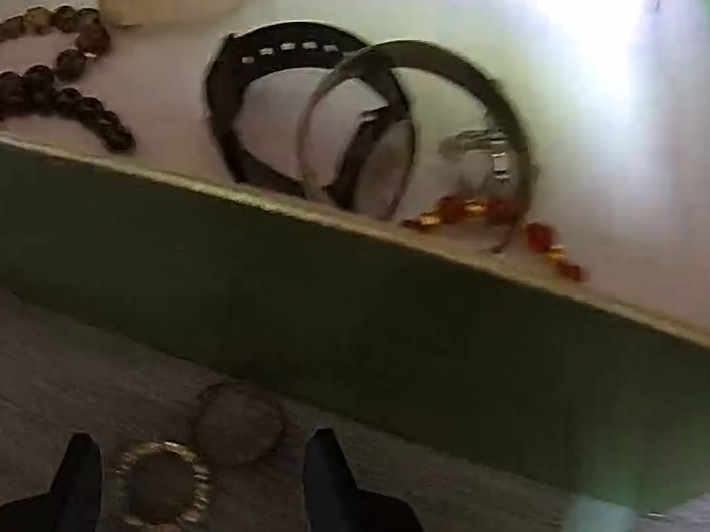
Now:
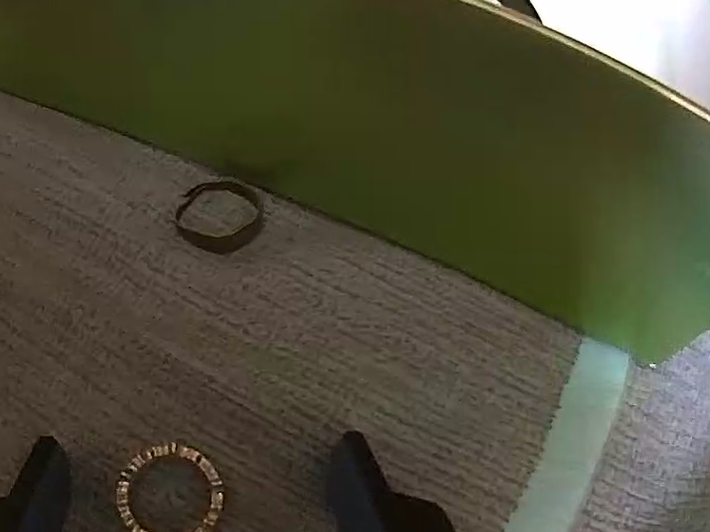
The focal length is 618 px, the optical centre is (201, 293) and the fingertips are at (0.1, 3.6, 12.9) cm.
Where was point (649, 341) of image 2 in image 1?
[652, 495]
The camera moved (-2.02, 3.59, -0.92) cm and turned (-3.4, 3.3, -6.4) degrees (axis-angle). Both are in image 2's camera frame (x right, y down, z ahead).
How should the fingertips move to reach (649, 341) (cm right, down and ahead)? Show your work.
In image 1: (652, 495)
Lens distortion: too large to triangulate
Depth ≈ 11.6 cm
Right of the camera ≈ 10.5 cm
Down from the camera ≈ 1.1 cm
Offset = (right, down, depth) - fingertips = (10.5, 1.1, 11.6) - (0.1, 3.6, 12.9) = (10.4, -2.5, -1.3) cm
Between the fingers? no
